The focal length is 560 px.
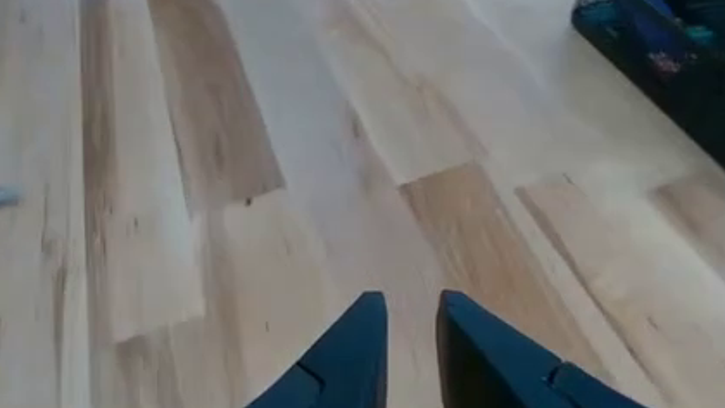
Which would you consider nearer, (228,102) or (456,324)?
(456,324)

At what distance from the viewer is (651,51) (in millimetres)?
259

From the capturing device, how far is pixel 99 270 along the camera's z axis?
226mm

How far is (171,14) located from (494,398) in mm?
341

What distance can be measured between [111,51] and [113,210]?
0.426 feet

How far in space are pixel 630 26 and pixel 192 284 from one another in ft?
0.758

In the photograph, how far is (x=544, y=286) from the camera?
0.203 metres

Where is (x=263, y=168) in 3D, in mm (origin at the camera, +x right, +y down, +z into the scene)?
(-45, -16, 256)

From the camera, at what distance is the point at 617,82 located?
27.4cm

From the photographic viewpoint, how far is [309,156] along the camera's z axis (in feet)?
0.848

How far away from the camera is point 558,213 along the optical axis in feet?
0.735

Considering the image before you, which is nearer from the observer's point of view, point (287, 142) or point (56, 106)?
point (287, 142)

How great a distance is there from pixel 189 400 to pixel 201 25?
23.3cm

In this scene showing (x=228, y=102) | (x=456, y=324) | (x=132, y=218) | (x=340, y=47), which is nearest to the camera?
(x=456, y=324)

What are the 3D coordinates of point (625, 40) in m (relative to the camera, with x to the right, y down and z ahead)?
(0.128, -0.079, 0.273)

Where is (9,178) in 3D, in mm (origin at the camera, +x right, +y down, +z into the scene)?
(-167, -12, 266)

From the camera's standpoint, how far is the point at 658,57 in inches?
10.04

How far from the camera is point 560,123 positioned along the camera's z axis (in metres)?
0.258

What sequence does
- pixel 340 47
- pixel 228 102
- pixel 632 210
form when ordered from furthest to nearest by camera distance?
pixel 340 47
pixel 228 102
pixel 632 210

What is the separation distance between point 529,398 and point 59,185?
0.254 m

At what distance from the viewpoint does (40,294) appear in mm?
221

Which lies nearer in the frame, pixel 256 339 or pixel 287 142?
pixel 256 339

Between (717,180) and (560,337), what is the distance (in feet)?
0.338
